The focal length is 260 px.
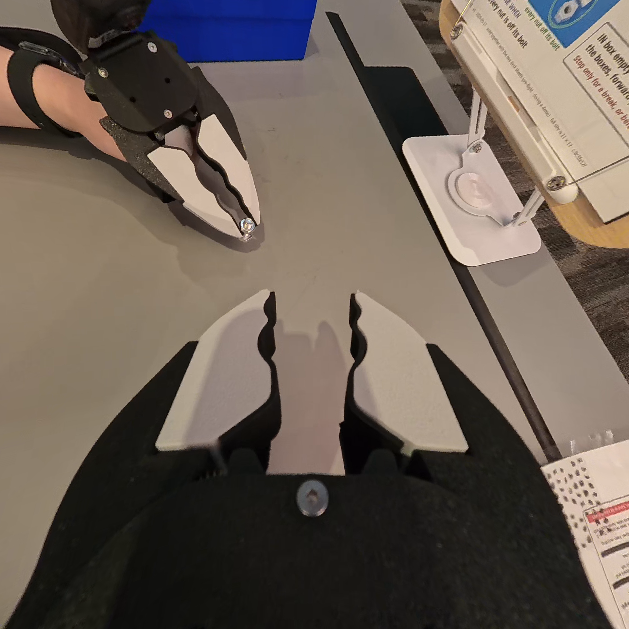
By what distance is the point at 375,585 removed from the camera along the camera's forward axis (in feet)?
0.129

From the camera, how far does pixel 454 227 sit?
37.2cm

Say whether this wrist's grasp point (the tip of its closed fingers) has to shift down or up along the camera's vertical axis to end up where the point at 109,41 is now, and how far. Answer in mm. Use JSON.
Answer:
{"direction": "up", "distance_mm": 180}

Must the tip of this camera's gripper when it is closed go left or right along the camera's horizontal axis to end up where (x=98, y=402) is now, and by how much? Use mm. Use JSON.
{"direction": "left", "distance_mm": 188}

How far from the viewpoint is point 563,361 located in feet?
1.121

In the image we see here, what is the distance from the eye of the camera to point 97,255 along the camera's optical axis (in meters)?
0.268

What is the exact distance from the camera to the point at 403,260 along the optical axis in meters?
0.342

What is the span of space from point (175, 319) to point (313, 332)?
141mm

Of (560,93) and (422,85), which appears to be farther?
(422,85)

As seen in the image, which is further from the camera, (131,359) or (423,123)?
(423,123)

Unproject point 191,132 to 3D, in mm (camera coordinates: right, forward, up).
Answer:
(-113, 243, 168)

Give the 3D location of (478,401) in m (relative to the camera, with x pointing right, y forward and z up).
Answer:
(0.045, 0.072, -0.024)

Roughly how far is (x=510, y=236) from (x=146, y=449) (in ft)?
1.589

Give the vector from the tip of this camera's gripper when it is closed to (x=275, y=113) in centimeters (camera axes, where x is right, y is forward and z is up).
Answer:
(-5.5, 23.2, 27.6)

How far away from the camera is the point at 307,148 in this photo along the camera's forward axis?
367 millimetres

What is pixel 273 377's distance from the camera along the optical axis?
79 mm

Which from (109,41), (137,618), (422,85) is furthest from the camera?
(422,85)

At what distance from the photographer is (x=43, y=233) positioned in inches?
10.39

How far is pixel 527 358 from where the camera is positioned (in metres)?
0.333

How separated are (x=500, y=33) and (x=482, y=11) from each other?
3.4 cm

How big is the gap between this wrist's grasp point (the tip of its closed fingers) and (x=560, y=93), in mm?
287

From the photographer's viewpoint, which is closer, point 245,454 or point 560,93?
point 245,454

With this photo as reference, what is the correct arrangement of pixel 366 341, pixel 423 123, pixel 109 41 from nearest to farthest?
pixel 366 341
pixel 109 41
pixel 423 123

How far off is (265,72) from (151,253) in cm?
33.5

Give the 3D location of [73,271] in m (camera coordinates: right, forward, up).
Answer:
(-0.236, 0.259, 0.042)

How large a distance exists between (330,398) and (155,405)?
0.718 feet

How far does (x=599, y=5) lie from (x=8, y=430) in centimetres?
57.4
